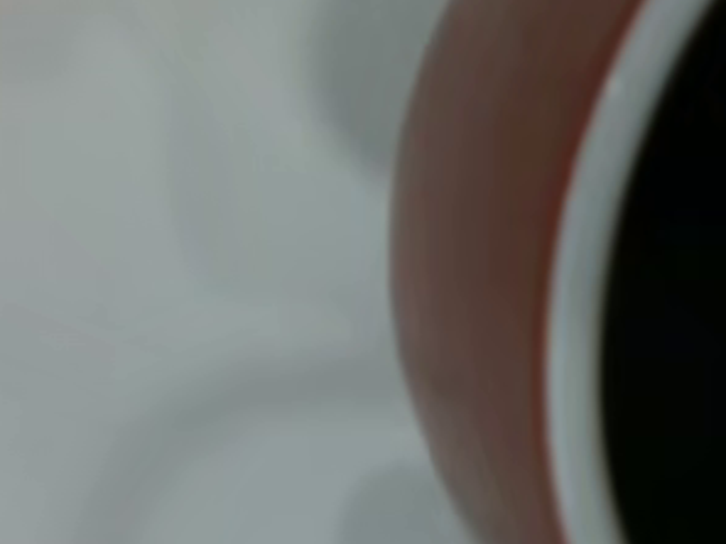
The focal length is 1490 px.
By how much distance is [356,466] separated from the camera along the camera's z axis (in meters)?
0.177

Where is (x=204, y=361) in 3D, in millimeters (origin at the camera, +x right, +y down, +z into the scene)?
(-19, 11, 176)

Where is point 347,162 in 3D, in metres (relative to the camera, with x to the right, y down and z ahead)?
(-0.002, -0.013, 0.174)

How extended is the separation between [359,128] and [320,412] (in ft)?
0.110

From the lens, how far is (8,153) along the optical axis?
173 millimetres

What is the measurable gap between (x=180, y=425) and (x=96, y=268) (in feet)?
0.068

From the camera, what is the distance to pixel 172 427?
177 millimetres

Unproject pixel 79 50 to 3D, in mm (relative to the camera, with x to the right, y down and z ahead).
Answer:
(-32, -25, 172)

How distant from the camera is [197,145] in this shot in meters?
0.173

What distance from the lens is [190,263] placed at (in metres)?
0.175

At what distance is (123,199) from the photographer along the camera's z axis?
6.84 inches

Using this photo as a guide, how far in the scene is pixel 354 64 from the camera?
0.566 ft

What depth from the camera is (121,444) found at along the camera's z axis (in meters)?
0.177

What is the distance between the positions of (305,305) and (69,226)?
2.8cm

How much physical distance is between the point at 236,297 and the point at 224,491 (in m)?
0.023

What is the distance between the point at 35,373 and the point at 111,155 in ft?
0.089

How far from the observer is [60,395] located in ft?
0.578
